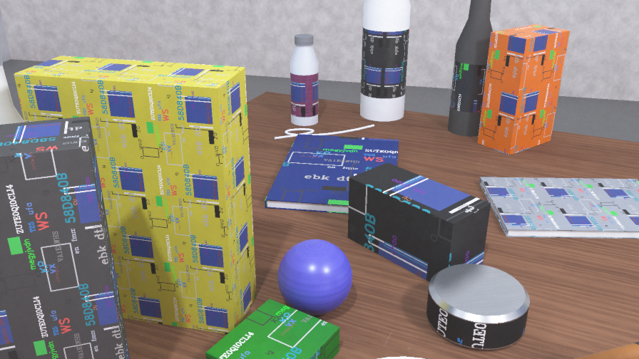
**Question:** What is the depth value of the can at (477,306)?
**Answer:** The camera is 20 in from the can at (477,306).

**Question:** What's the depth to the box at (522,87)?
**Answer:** 33 in from the camera.

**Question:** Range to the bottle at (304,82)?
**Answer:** Maybe 38 in.

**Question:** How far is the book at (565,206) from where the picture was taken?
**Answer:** 28 in, roughly.

